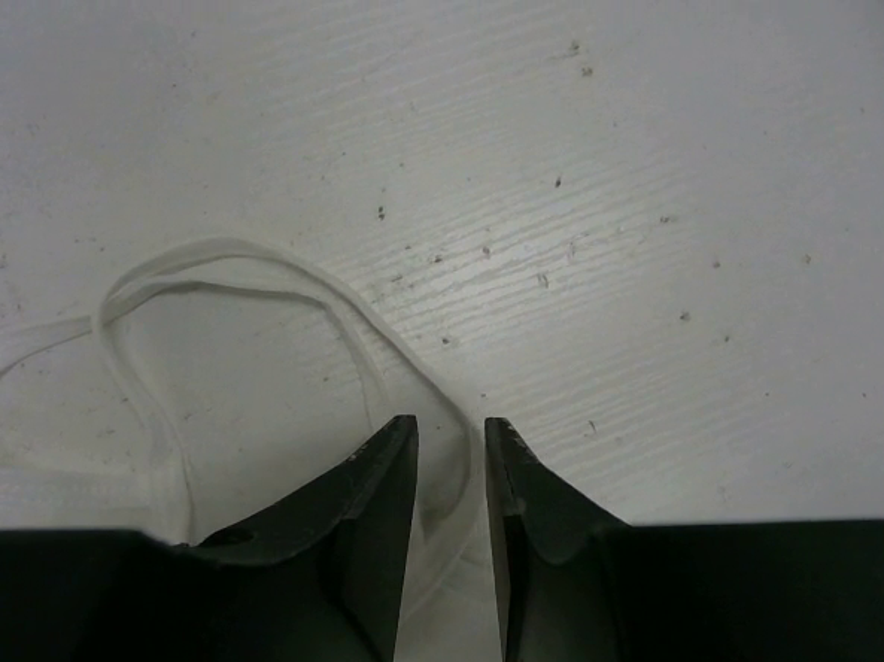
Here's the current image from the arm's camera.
Operator: How should I move, left or right, to get my gripper in line with the white fabric at (38, 498)?
a. left
b. right
Robot: a
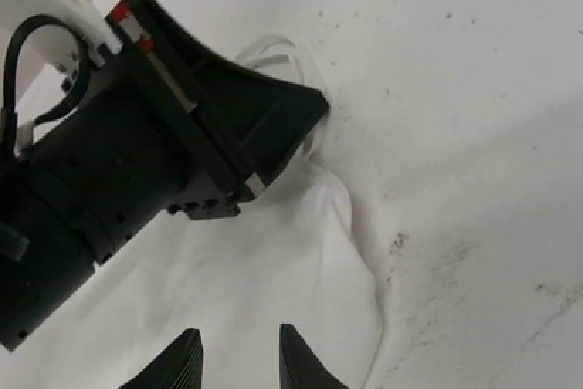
Operator: How should I move, left or right, to get my gripper in line with the white fabric at (231, 278)?
a. left
b. right
Robot: a
